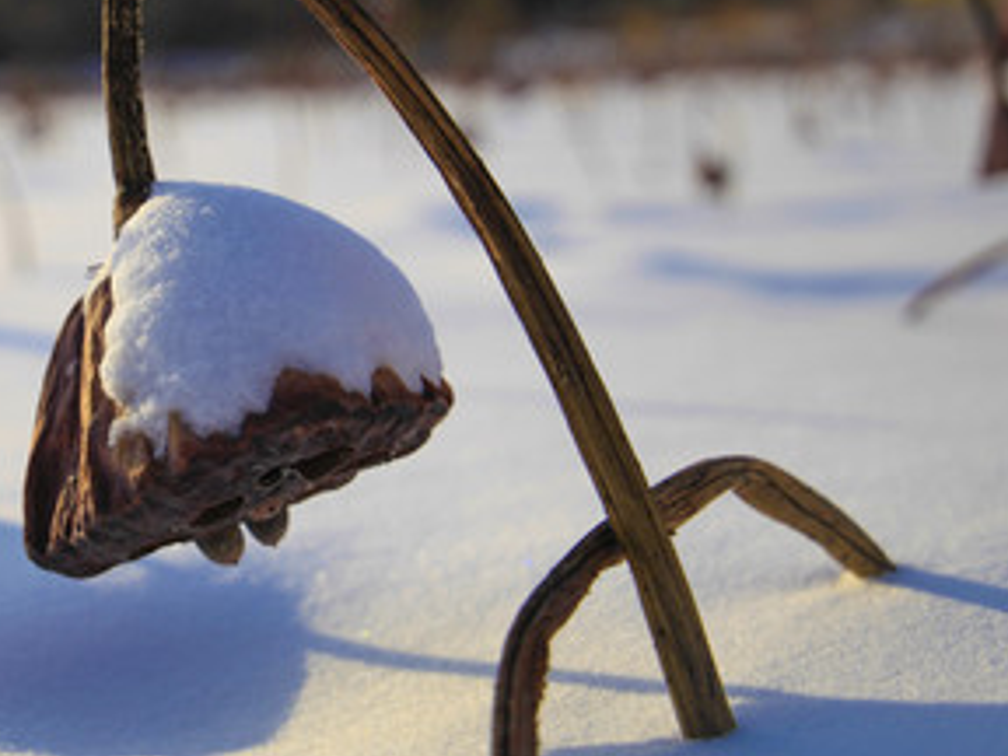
- Can the hand, opened 0.05 m, get around the snow-covered lotus seed pod?
- No.
- How far is the snow-covered lotus seed pod from me, looking through this camera? Report lengths in m.
- 0.445 m.
- wondering how long the dark brown pod shell is
Report lengths in m.
- 0.096 m.
